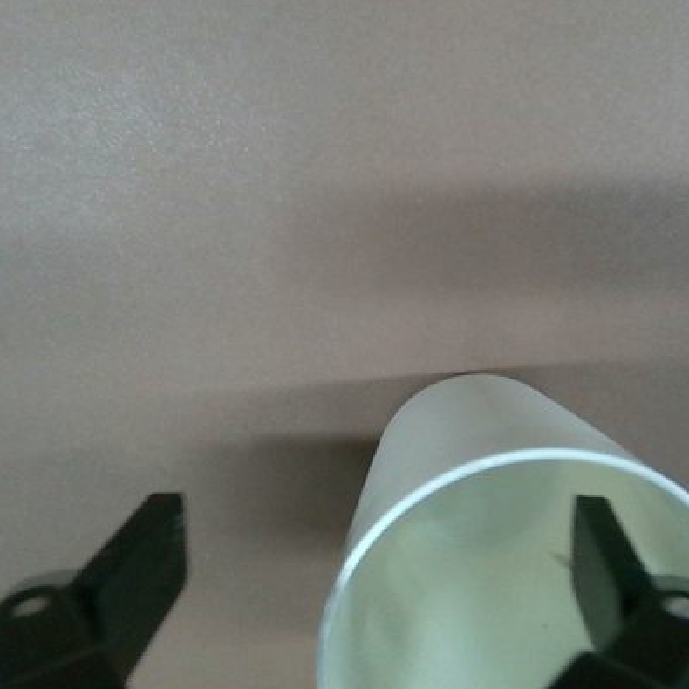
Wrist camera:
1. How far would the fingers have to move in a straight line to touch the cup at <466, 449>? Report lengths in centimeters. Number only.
5.5
